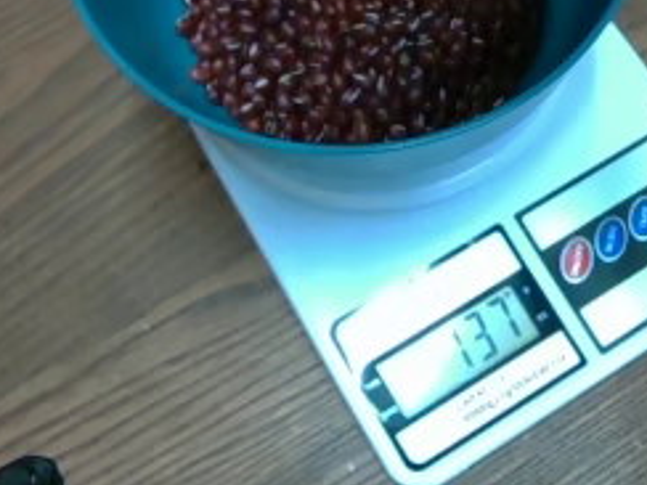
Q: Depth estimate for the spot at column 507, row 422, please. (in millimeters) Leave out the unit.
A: 279
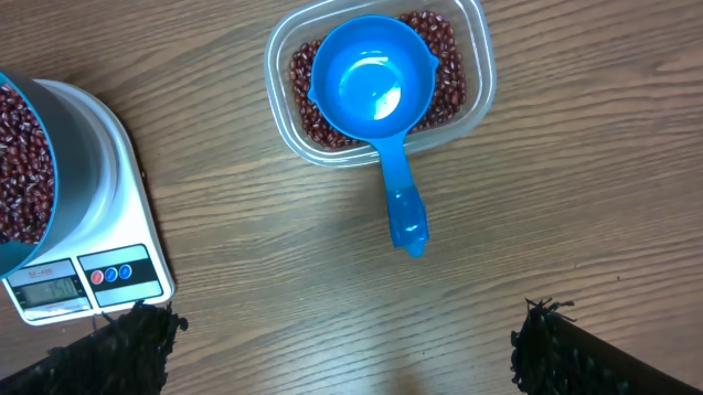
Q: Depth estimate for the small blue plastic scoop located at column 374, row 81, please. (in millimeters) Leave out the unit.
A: 295
